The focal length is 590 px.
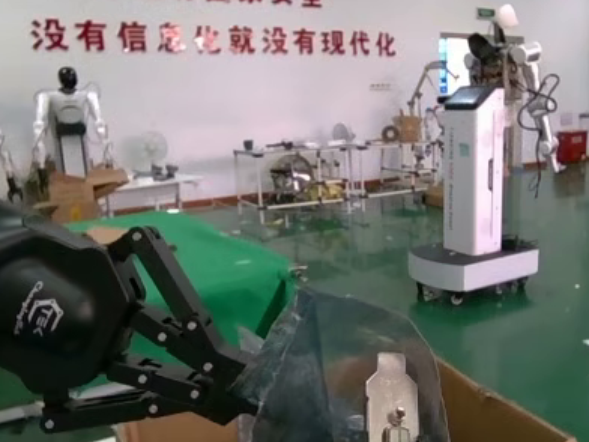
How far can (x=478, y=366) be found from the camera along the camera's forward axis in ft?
7.999

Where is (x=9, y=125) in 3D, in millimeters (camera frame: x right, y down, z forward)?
(-2406, -811, 5306)

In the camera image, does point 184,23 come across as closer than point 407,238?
No

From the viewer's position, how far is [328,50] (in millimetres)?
6115

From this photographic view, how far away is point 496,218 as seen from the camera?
3.193 meters

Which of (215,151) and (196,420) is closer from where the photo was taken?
(196,420)

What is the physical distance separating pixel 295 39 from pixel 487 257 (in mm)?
3659

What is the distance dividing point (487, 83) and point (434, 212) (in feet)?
8.786

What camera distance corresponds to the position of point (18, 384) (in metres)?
2.624

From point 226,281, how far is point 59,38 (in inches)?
183.95

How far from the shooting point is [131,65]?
5567 mm

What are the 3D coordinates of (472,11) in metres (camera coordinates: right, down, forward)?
(2.055, -2.420, 6.638)

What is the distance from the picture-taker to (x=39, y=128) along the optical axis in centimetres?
519.3

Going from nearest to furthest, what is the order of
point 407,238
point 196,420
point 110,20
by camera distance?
point 196,420 → point 407,238 → point 110,20

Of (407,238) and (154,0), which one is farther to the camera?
(154,0)

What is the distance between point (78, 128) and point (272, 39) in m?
2.018

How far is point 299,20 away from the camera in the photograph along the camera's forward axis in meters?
5.993

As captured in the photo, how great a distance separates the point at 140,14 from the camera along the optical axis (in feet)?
18.179

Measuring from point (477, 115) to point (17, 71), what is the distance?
4059 mm

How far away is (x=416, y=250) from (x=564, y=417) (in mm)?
1478

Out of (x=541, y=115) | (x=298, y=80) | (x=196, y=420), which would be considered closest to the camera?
(x=196, y=420)

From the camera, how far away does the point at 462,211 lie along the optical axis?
10.433ft

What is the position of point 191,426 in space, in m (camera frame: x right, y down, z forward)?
(-0.094, 0.191, 0.555)
